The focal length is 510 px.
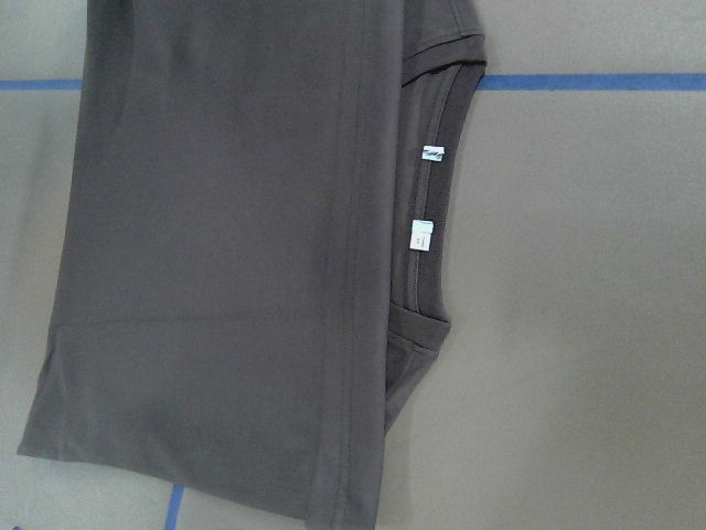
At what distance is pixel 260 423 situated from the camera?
349 mm

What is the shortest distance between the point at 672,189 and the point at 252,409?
29.1 centimetres

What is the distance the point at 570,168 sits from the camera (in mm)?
297

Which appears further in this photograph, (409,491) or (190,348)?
(190,348)

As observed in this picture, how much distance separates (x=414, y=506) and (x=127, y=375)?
24.1 centimetres

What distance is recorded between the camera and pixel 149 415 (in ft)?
1.261

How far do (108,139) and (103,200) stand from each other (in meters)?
0.054

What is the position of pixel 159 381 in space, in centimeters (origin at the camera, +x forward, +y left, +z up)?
(38.6, 14.8, -8.9)

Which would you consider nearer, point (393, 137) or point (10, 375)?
point (393, 137)

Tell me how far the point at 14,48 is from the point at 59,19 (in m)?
0.064

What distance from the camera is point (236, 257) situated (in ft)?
1.234

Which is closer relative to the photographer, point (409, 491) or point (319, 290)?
point (409, 491)

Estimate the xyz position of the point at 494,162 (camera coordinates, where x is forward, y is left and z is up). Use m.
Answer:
(0.314, -0.086, 0.062)

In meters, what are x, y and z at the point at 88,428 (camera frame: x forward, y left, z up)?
(0.408, 0.213, -0.133)

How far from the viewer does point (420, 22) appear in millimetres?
345

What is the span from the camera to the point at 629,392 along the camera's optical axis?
27.0 centimetres

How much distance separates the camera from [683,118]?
0.279m

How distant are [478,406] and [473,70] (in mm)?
209

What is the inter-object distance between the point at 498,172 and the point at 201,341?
23.9 cm

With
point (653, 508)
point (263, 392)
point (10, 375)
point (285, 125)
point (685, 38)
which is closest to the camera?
point (653, 508)

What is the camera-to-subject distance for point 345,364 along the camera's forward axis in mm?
332

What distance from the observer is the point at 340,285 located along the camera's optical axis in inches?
13.37

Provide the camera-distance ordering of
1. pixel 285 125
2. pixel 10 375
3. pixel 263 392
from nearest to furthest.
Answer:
pixel 263 392 < pixel 285 125 < pixel 10 375
